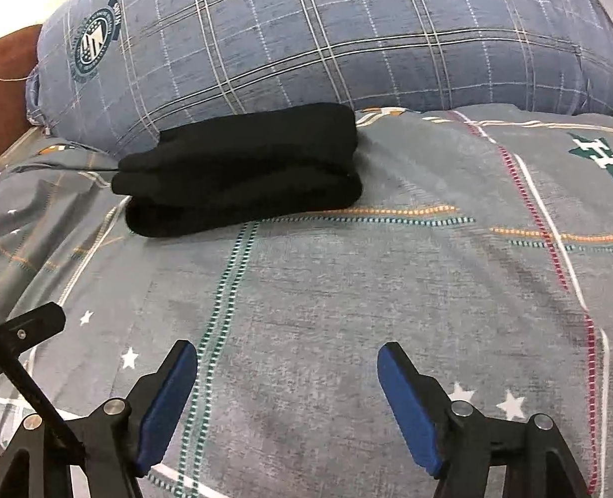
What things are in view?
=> Folded black cloth, grey stitched bedspread, blue-padded gripper fingers
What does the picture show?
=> A folded black cloth item lies on a grey bedspread with colourful stitching and white stars, with dark gripper fingers with blue pads in the foreground.
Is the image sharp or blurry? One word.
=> Sharp
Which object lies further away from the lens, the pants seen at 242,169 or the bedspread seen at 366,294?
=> pants
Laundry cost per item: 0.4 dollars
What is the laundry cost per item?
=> The laundry cost is 0.4 dollars per item.
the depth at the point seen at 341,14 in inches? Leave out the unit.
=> 13.5
